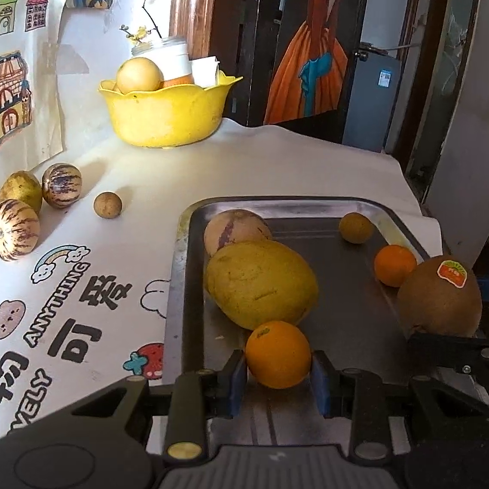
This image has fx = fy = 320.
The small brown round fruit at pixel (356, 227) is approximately 3 centimetres in width.
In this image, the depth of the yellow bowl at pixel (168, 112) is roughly 35 centimetres.
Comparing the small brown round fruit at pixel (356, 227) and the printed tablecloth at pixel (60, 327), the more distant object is the small brown round fruit.
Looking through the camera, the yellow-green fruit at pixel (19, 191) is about 22 centimetres away.
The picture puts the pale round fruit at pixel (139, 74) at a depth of 29 centimetres.
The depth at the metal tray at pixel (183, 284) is 20 centimetres.
